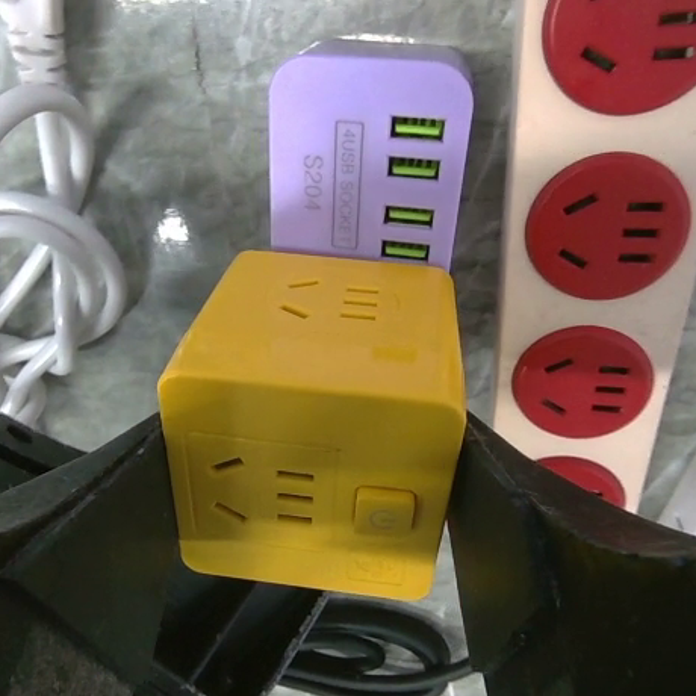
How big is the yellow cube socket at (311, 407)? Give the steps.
Actual span ≈ 7.9 cm
Opposite edges: (288, 583), (331, 257)
Apparent span = sqrt((331 - 288)^2 + (583 - 257)^2) = 329 px
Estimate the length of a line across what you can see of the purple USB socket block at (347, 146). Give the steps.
Actual span ≈ 4.8 cm
Opposite edges: (269, 138), (464, 159)
Apparent span = sqrt((464 - 269)^2 + (159 - 138)^2) = 196 px
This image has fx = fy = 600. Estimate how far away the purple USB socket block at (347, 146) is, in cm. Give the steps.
Distance = focal length * actual span / apparent span = 600 * 4.8 / 196 = 14.7 cm
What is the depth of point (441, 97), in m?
0.134
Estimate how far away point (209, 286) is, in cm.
21.3
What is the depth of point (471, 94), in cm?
13.3
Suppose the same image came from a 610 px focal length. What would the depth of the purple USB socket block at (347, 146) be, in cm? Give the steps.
Distance = focal length * actual span / apparent span = 610 * 4.8 / 196 = 14.9 cm
